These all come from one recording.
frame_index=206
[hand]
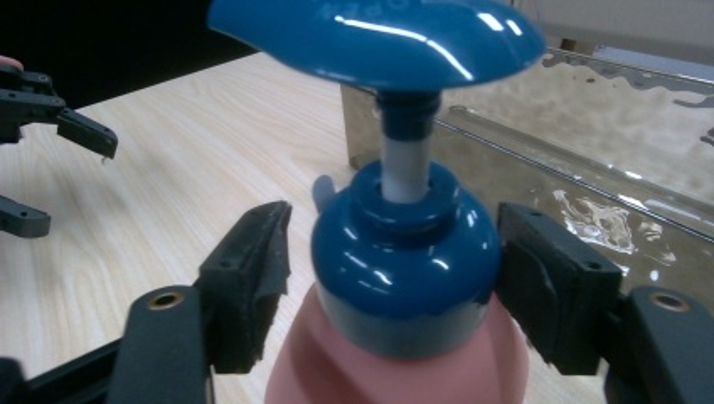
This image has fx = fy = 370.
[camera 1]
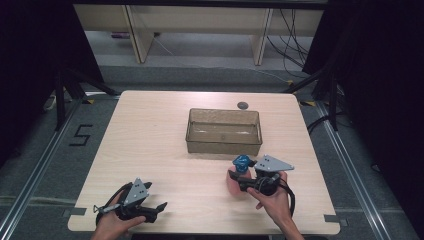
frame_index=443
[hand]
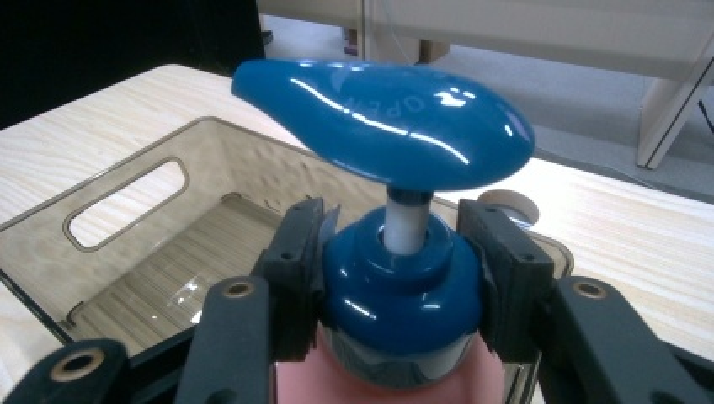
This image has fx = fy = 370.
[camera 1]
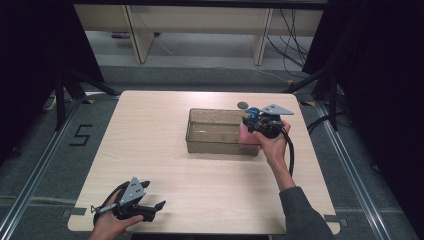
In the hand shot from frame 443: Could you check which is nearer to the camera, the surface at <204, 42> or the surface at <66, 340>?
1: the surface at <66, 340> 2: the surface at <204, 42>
1: the surface at <66, 340>
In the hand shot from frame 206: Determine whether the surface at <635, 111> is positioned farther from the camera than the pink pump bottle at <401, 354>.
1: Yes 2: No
1: Yes
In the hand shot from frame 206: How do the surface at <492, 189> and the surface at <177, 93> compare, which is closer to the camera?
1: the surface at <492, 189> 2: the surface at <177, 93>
1: the surface at <492, 189>
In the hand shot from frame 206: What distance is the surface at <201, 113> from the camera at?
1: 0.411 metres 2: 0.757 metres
1: 0.411 metres
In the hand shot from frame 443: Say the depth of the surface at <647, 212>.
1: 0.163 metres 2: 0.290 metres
2: 0.290 metres
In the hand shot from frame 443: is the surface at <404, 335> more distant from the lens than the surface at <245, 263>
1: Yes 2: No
2: No
